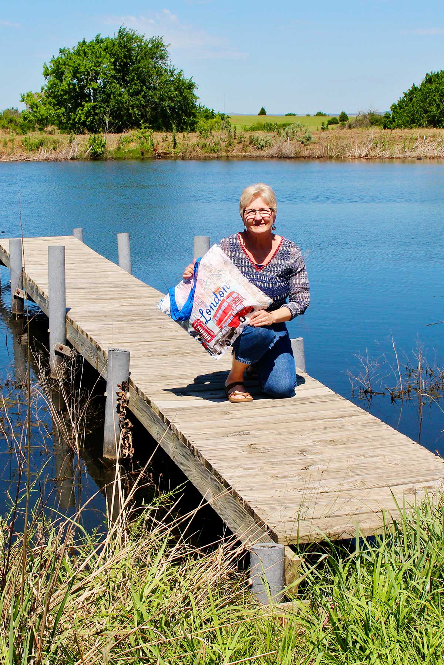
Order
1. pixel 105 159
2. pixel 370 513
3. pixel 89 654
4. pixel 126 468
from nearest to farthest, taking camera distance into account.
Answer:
pixel 89 654
pixel 370 513
pixel 126 468
pixel 105 159

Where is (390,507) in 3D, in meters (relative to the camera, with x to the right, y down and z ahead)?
(0.87, 0.90, 3.68)

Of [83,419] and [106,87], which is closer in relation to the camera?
[83,419]

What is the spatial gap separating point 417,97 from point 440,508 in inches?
2257

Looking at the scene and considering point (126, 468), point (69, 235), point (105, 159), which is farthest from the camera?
point (105, 159)

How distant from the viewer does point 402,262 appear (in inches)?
607

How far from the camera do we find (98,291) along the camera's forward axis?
30.8 feet

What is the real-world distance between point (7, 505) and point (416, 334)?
23.1 feet

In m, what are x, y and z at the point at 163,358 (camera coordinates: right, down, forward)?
(-0.54, 0.24, 6.60)

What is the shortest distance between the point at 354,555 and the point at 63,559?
133 centimetres

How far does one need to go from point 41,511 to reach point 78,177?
2851 centimetres

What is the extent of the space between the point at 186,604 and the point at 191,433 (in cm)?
159

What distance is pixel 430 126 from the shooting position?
5481cm

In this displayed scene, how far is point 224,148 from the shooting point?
145 feet

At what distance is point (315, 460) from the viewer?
4.22 metres

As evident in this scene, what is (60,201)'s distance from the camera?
2322cm

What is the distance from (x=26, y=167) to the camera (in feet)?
115

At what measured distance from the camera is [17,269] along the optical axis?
11.3 metres

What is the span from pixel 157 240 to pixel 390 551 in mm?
14325

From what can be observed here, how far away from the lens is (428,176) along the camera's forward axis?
3059 cm

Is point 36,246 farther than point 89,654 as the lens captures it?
Yes

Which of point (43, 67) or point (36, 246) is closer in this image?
point (36, 246)

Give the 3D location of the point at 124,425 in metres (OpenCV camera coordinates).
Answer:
(-0.65, 0.62, 4.76)
